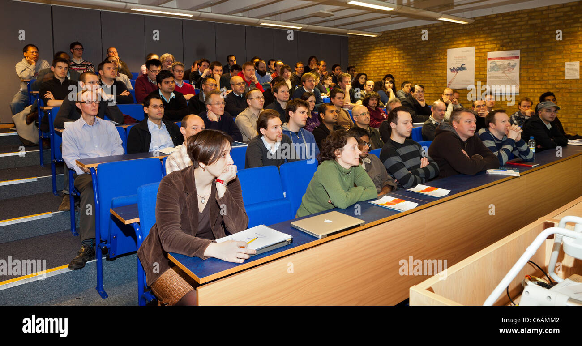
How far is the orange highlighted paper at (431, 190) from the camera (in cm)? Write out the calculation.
Edge pixels: (407, 189), (450, 191)
Actual size ~ 29.2 cm
Apparent size = sqrt((450 - 407)**2 + (191 - 189)**2) = 43 px
Focal length ~ 390 px
Depth = focal length * actual size / apparent size = 390 * 29.2 / 43 = 264.8 cm
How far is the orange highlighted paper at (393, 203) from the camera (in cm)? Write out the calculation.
Edge pixels: (369, 202), (418, 204)
Actual size ~ 29.2 cm
Apparent size = sqrt((418 - 369)**2 + (204 - 202)**2) = 49 px
Depth = focal length * actual size / apparent size = 390 * 29.2 / 49 = 232.4 cm
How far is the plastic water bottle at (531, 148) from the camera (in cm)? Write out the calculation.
Edge pixels: (530, 136), (533, 160)
Actual size ~ 26.2 cm
Apparent size = sqrt((533 - 530)**2 + (160 - 136)**2) = 24 px
Depth = focal length * actual size / apparent size = 390 * 26.2 / 24 = 425.8 cm
